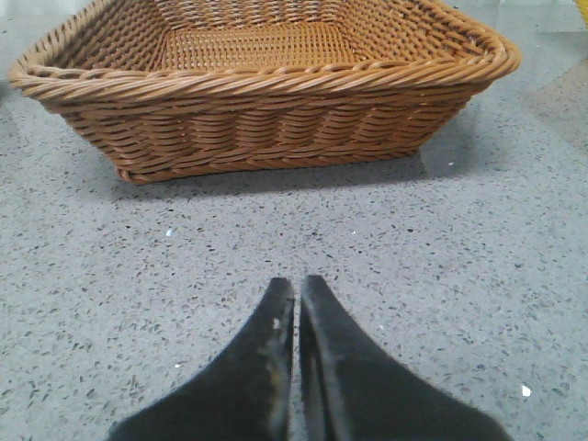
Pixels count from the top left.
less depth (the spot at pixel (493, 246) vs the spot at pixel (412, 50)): The spot at pixel (493, 246)
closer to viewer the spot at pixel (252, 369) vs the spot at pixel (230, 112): The spot at pixel (252, 369)
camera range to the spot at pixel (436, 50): 28 cm
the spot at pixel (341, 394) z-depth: 6 cm
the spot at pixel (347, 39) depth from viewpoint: 43 cm
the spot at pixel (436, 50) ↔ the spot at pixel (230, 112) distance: 15 cm
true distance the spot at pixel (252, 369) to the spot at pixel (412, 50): 29 cm
